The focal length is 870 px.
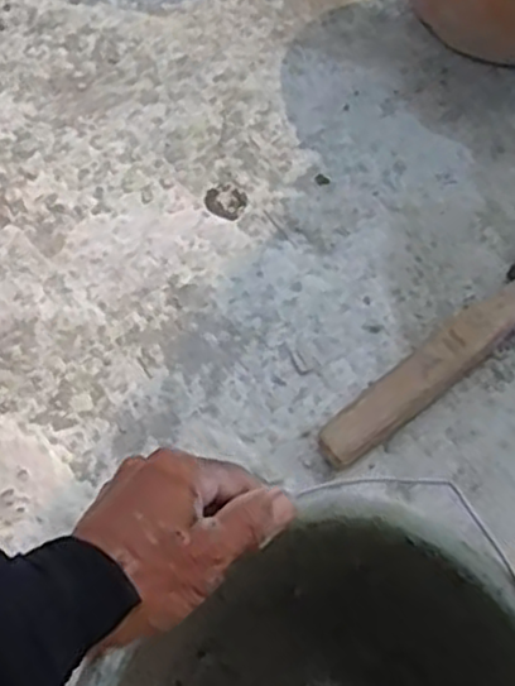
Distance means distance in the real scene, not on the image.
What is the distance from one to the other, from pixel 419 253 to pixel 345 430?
0.617 ft

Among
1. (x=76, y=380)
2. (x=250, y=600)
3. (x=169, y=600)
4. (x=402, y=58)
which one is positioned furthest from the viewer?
(x=402, y=58)

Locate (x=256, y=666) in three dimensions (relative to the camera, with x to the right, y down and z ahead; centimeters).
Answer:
(-0.2, 18.9, 54.5)

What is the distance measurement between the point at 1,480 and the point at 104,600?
0.890ft

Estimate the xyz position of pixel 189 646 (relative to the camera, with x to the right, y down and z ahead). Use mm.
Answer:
(-39, 168, 513)

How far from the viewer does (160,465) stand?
17.28 inches

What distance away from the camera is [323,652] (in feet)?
1.842

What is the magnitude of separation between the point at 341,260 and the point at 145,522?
1.271 feet

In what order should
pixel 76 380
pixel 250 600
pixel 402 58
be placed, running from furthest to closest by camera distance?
pixel 402 58 → pixel 76 380 → pixel 250 600

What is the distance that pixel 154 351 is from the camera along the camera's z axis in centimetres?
69.2

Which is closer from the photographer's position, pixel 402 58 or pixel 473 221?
pixel 473 221

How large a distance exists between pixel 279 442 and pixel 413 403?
0.104 meters

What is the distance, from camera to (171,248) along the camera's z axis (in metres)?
0.732

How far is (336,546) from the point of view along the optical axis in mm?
490

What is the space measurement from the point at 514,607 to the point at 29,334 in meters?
0.401

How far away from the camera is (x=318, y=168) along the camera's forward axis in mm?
793

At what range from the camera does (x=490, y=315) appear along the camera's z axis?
2.335 feet

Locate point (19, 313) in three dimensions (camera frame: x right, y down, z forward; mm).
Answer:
(-191, -24, 689)

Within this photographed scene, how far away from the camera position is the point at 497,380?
0.708 metres

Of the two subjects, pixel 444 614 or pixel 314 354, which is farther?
pixel 314 354

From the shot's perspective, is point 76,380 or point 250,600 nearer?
point 250,600

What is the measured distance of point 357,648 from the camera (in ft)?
1.845

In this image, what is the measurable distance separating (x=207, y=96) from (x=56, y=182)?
0.175 metres
